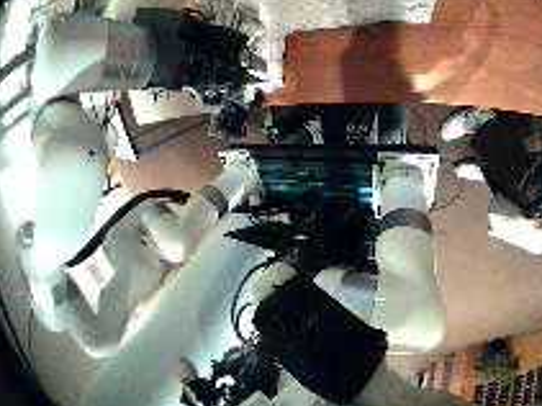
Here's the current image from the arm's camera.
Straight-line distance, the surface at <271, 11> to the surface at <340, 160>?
I'd say 33.1 centimeters.
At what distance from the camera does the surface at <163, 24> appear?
Its depth is about 13.9 centimeters.
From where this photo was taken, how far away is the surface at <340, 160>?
It's about 41.0 centimeters away.
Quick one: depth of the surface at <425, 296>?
It's 16.0 centimeters away.
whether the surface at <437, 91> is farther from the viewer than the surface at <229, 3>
nope
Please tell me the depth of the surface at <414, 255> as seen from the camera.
20.4 centimeters, roughly.
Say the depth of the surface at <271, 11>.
Its depth is about 22.1 centimeters.
